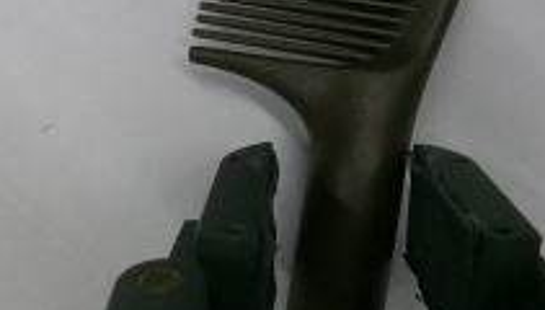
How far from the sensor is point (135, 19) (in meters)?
0.116

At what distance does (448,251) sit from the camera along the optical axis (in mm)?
78

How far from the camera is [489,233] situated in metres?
0.069

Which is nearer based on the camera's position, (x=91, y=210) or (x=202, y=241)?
(x=202, y=241)

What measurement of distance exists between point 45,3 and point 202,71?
0.035m

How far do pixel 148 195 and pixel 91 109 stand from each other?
21 millimetres

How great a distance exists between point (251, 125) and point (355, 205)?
34mm

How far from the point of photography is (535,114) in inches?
4.57

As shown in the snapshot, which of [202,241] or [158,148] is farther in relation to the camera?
[158,148]

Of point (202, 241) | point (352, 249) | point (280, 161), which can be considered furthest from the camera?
point (280, 161)

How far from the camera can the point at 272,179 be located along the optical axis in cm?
9.1

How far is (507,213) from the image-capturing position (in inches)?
2.90

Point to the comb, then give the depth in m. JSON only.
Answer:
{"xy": [357, 42], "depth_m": 0.094}

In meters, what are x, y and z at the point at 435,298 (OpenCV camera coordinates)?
(0.025, 0.022, 0.084)

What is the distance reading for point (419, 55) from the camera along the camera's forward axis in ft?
0.308

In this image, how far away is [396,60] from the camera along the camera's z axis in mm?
93

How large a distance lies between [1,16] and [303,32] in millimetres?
64

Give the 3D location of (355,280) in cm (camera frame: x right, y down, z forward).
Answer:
(1.4, 2.0, 9.1)
